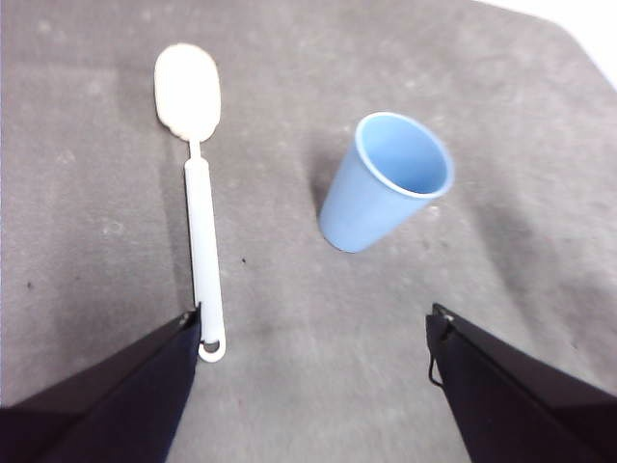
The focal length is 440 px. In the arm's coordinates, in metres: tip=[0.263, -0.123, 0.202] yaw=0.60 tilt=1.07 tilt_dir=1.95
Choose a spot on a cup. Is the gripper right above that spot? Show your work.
Cup: at (397, 166)
Going straight down, the gripper lands at: (203, 452)
Error right in the picture ≈ 0.121 m
Error up in the picture ≈ 0.223 m
Picture right, in the arm's axes = (cos(yaw), sin(yaw)) = (cos(0.60), sin(0.60)) = (0.825, 0.565)
Picture up, in the arm's axes = (-sin(yaw), cos(yaw)) = (-0.565, 0.825)
Move = error right · picture right + error up · picture up = 0.121 · (0.825, 0.565) + 0.223 · (-0.565, 0.825) = (-0.026, 0.252) m
Goal = tip + move = (0.263, -0.123) + (-0.026, 0.252) = (0.237, 0.129) m
Length of the move = √((-0.026)² + 0.252²) = 0.253 m
Lined up (within 0.02 m)? 0.253 ≥ 0.02, so no
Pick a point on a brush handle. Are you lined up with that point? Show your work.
Brush handle: at (206, 280)
Going straight down, the gripper lands at: (203, 452)
Error right in the picture ≈ -0.018 m
Error up in the picture ≈ 0.108 m
Picture right, in the arm's axes = (cos(yaw), sin(yaw)) = (cos(0.60), sin(0.60)) = (0.825, 0.565)
Picture up, in the arm's axes = (-sin(yaw), cos(yaw)) = (-0.565, 0.825)
Move = error right · picture right + error up · picture up = -0.018 · (0.825, 0.565) + 0.108 · (-0.565, 0.825) = (-0.076, 0.079) m
Goal = tip + move = (0.263, -0.123) + (-0.076, 0.079) = (0.187, -0.044) m
Length of the move = √((-0.076)² + 0.079²) = 0.110 m
Lined up (within 0.02 m)? 0.110 ≥ 0.02, so no
